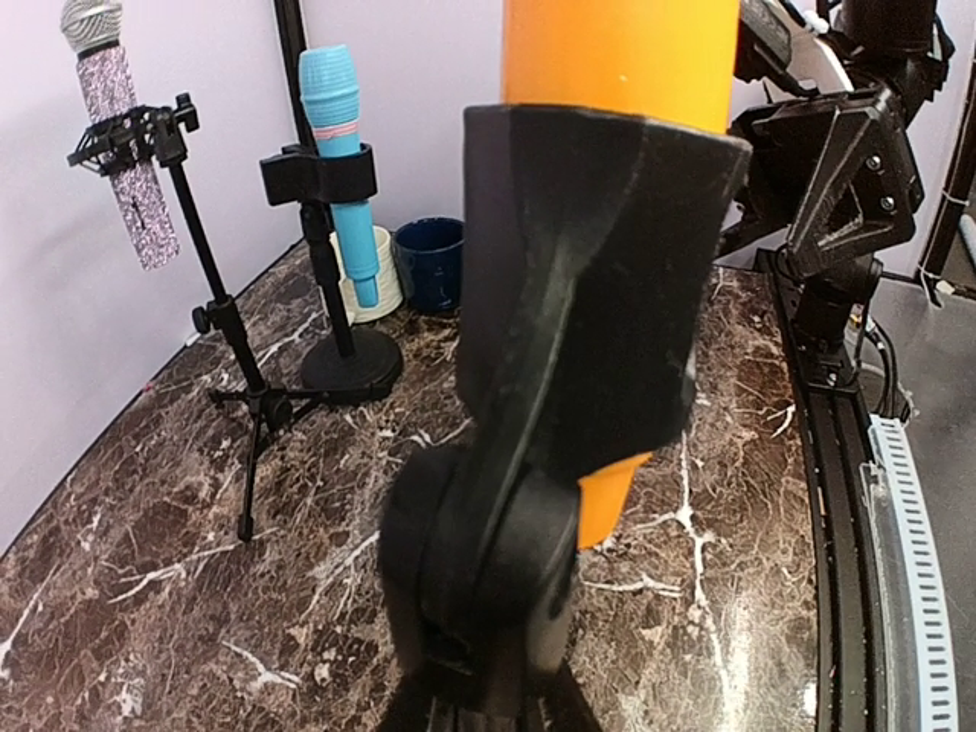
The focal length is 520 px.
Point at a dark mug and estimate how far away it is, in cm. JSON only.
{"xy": [435, 258], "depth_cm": 55.9}
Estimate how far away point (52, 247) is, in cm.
41.4
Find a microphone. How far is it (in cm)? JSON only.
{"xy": [89, 22], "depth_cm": 24.2}
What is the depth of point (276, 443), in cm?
46.6
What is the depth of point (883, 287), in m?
0.60
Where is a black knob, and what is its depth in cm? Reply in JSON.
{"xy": [202, 321], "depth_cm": 36.3}
